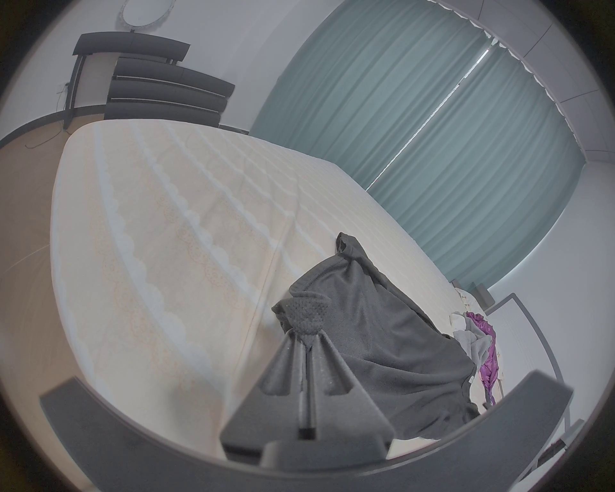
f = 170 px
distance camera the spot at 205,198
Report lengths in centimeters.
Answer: About 19.8 cm
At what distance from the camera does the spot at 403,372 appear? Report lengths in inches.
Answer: About 6.2 in
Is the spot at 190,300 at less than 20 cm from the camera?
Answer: Yes
